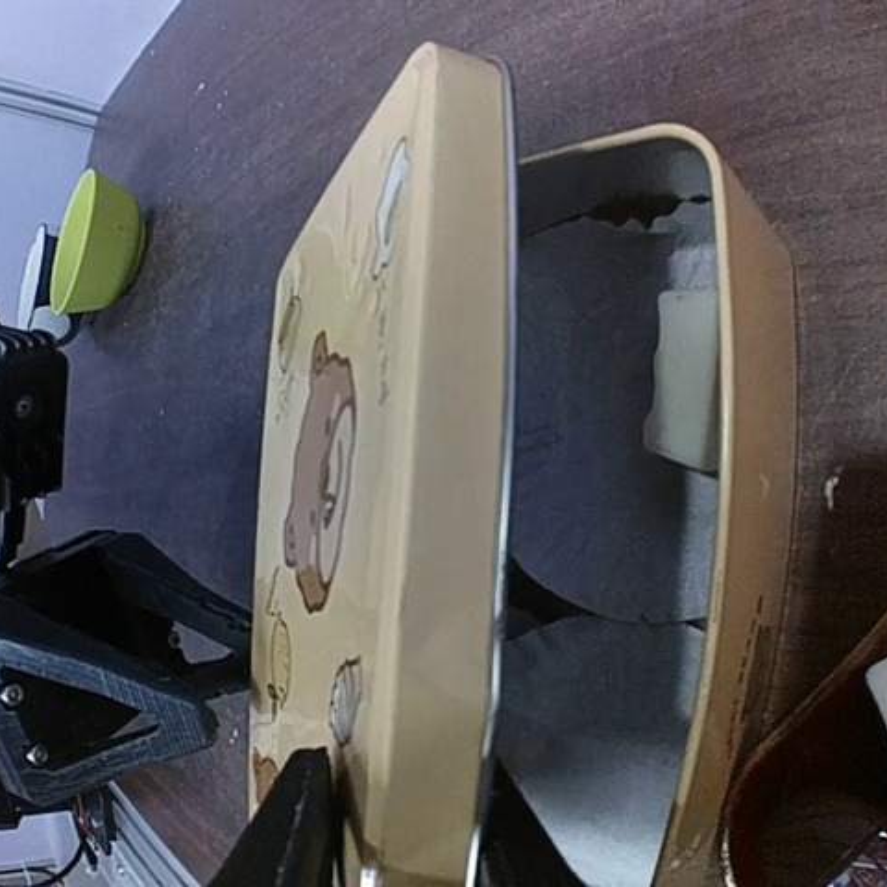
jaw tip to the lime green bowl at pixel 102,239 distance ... 40.3 cm
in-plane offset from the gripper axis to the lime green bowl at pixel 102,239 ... 19.7 cm to the left, then 5.8 cm up
